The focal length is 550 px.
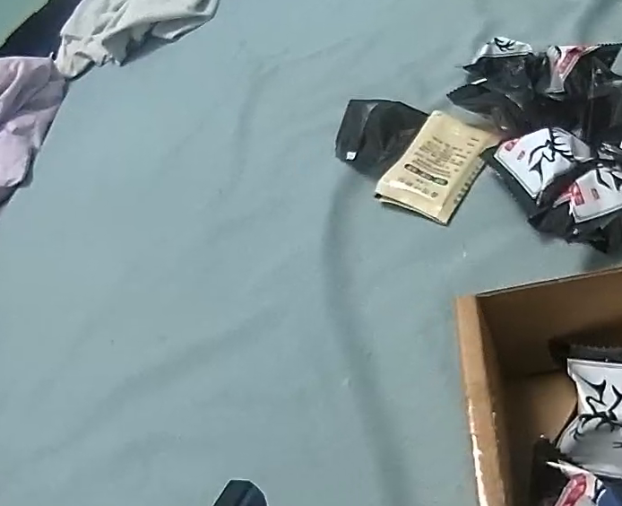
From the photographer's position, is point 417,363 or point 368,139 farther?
point 368,139

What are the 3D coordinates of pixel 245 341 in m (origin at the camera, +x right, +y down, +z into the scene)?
(-0.038, 0.049, 0.309)

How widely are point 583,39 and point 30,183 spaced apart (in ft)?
1.967

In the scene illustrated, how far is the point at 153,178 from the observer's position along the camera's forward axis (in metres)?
0.464

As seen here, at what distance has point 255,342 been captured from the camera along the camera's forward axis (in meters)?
0.305

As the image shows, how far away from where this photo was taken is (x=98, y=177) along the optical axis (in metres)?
0.525

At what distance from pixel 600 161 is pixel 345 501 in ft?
0.659

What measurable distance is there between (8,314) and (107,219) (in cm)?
13.5

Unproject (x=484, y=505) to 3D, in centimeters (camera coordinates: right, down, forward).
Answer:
(4.6, 6.9, 13.6)

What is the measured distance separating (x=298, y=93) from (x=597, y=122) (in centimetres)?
24.0

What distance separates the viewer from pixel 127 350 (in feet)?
1.163

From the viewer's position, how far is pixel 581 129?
0.285 m

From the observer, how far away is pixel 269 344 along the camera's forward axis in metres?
0.301

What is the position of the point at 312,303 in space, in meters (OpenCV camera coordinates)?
(0.001, 0.027, 0.303)

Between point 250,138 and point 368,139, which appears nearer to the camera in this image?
point 368,139

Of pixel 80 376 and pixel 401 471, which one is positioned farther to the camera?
pixel 80 376

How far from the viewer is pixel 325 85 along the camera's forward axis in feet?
1.413

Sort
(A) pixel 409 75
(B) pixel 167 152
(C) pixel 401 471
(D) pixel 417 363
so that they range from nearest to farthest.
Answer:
(C) pixel 401 471, (D) pixel 417 363, (A) pixel 409 75, (B) pixel 167 152

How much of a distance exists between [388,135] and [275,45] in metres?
0.243

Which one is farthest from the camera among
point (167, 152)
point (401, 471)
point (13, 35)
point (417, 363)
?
point (13, 35)

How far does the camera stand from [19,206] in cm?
59.4

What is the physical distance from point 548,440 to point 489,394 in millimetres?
72

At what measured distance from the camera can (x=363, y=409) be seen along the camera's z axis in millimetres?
252
